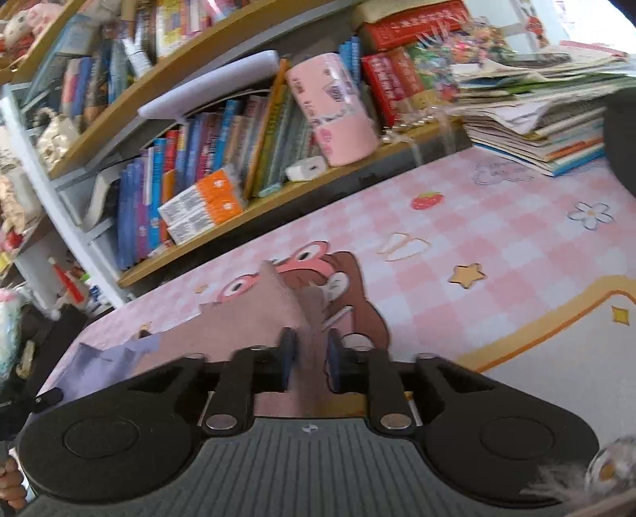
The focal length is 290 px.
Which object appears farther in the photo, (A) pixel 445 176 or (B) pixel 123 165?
(B) pixel 123 165

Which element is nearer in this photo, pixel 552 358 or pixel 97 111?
pixel 552 358

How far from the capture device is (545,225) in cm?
17.0

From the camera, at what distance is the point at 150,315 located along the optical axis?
40.8 centimetres

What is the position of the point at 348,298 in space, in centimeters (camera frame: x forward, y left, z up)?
(22.3, -3.1, -2.5)

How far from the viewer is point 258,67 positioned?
13.24 inches

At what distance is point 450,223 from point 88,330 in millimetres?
731

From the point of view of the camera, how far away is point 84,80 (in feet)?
1.245

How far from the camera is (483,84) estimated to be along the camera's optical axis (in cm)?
24.1

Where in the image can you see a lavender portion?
(103, 366)

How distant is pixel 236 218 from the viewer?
468mm

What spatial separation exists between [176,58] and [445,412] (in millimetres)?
499

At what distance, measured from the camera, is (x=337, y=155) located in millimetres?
406

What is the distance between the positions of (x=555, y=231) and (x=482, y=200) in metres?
0.092

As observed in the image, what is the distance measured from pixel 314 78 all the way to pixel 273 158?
0.536 ft

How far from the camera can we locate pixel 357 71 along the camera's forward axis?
0.401 metres

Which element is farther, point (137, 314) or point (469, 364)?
point (137, 314)

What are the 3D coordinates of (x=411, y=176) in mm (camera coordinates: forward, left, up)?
(372, -141, 119)
